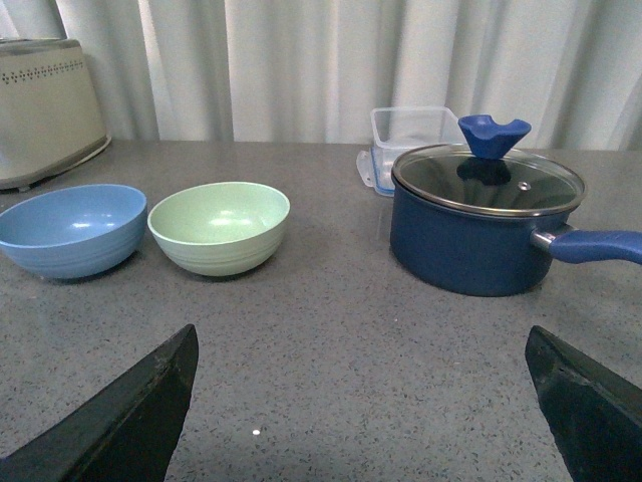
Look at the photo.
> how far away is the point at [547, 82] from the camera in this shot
Around 667 millimeters
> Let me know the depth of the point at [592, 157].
Around 690 millimeters
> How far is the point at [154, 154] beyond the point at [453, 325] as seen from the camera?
Around 388 millimeters
